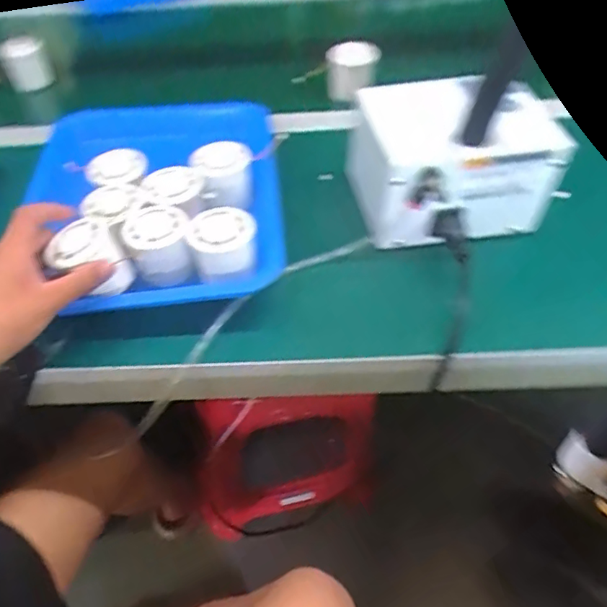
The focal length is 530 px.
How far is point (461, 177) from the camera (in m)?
0.483
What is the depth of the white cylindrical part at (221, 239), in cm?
48.1
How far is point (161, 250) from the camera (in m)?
0.478
